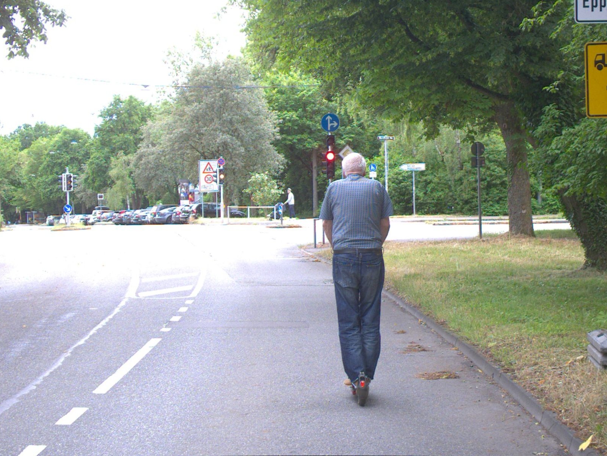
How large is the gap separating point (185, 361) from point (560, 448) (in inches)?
210

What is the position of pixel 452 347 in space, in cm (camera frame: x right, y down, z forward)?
(164, 130, 1425)

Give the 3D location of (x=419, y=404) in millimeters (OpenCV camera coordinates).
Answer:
(886, 1339, 9923)

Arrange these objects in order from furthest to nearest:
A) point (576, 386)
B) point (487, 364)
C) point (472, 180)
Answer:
point (472, 180), point (487, 364), point (576, 386)

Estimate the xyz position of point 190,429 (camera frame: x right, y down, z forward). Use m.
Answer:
(-0.77, 1.37, 8.90)

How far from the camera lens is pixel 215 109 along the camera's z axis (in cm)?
8000

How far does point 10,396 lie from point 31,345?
3.85 m

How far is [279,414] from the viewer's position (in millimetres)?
9466

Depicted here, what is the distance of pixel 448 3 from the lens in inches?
790

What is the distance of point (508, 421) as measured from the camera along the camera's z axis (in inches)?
364

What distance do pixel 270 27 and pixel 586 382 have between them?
86.2 feet

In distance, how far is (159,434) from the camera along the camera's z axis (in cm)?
855

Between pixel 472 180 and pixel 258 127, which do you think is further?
pixel 258 127

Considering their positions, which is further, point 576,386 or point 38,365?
point 38,365

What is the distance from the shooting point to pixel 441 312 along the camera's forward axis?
16822 millimetres

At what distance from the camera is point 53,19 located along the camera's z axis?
24.3 metres

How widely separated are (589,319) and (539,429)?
20.2 ft

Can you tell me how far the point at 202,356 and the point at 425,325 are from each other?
4365 millimetres

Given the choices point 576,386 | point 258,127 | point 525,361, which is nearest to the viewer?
point 576,386

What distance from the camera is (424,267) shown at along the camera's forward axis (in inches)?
963

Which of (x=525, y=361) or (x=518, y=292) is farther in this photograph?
(x=518, y=292)

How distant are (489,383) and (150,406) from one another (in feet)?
10.4

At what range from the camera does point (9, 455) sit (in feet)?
25.8
